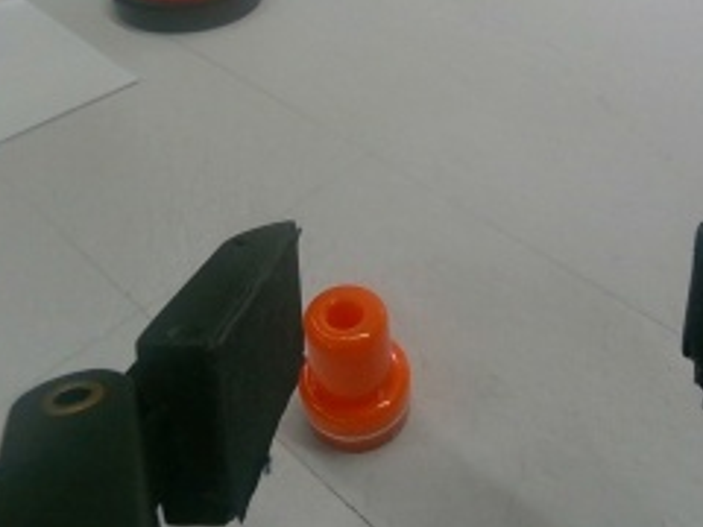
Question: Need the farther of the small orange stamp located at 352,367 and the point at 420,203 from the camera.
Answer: The more distant is the point at 420,203.

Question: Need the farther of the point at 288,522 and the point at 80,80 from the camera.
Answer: The more distant is the point at 80,80.

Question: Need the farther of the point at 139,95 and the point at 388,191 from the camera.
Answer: The more distant is the point at 139,95.

